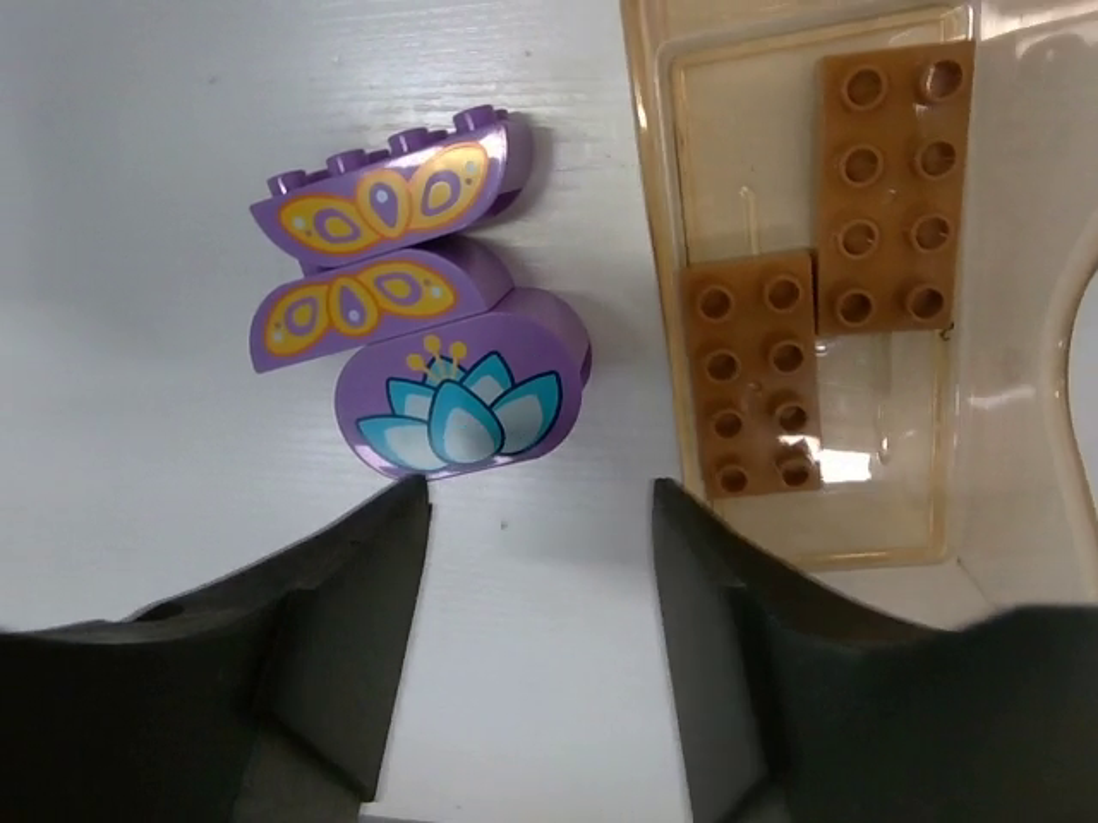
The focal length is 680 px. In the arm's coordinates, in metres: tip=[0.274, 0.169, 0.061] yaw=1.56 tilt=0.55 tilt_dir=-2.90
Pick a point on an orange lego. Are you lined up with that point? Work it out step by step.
Orange lego: pixel (894, 103)
Where the gripper would land: (551, 462)
Error right in the image ≈ 0.072 m
Error up in the image ≈ 0.082 m
Image right, in the arm's axes = (cos(yaw), sin(yaw)) = (cos(1.56), sin(1.56)) = (0.011, 1.000)
Image up, in the arm's axes = (-sin(yaw), cos(yaw)) = (-1.000, 0.011)
Move = error right × image right + error up × image up = 0.072 × (0.011, 1.000) + 0.082 × (-1.000, 0.011) = (-0.081, 0.073) m
Target = tip + move = (0.274, 0.169) + (-0.081, 0.073) = (0.193, 0.242) m
Length of the move = √((-0.081)² + 0.073²) = 0.109 m
Lined up (within 0.02 m)? 0.109 ≥ 0.02, so no
